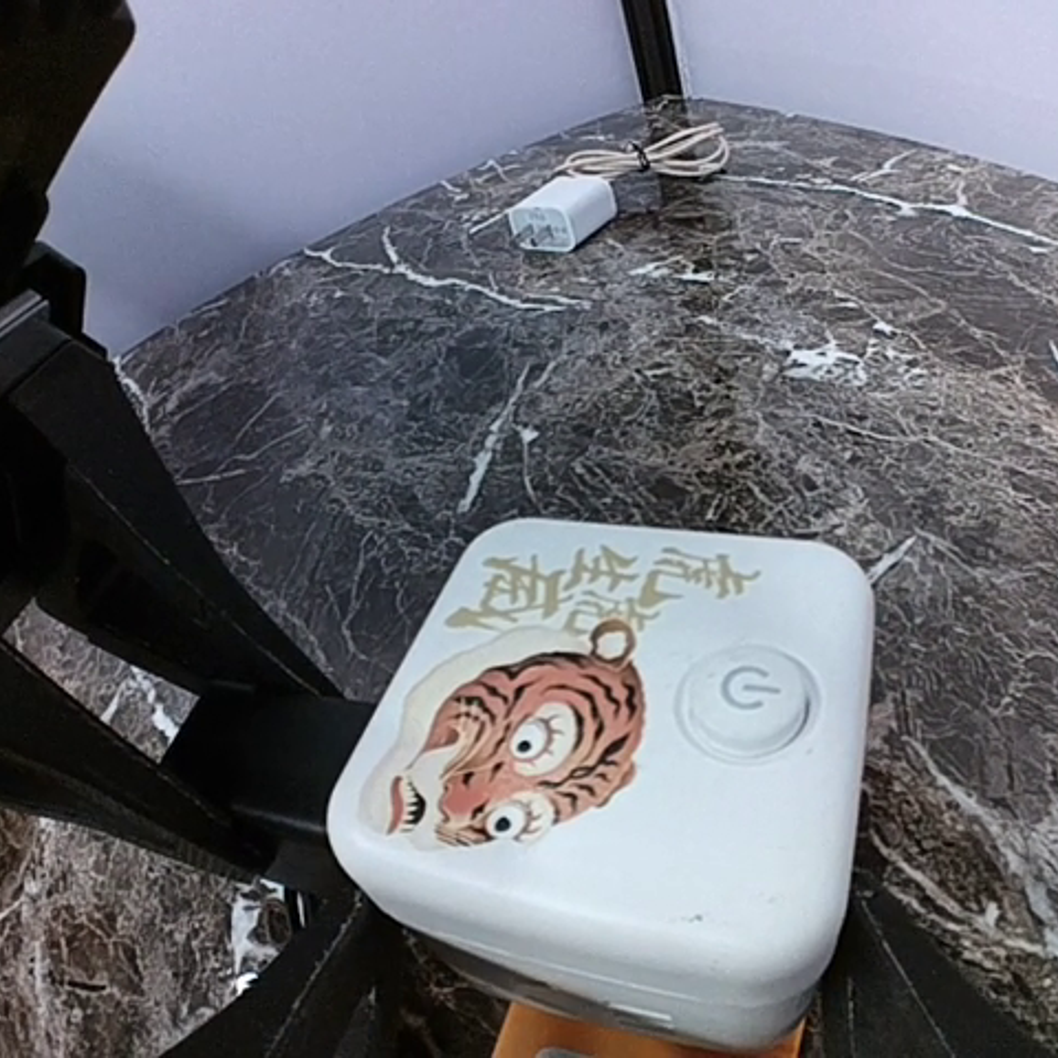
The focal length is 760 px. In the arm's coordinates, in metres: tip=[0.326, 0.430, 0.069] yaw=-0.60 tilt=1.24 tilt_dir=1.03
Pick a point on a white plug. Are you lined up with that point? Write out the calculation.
White plug: pixel (571, 208)
Where the gripper would land if it went straight down: (615, 915)
Offset right in the picture: about -0.029 m
Offset up in the picture: about 0.350 m
Picture right, in the arm's axes = (cos(yaw), sin(yaw)) = (cos(-0.60), sin(-0.60)) = (0.825, -0.565)
Picture up, in the arm's axes = (-sin(yaw), cos(yaw)) = (0.565, 0.825)
Move = offset right * picture right + offset up * picture up = -0.029 * (0.825, -0.565) + 0.350 * (0.565, 0.825) = (0.174, 0.305) m
New position = tip + move = (0.326, 0.430) + (0.174, 0.305) = (0.500, 0.735) m
Length of the move = sqrt(0.174^2 + 0.305^2) = 0.351 m
Lined up (within 0.02 m)? 0.351 >= 0.02, so no
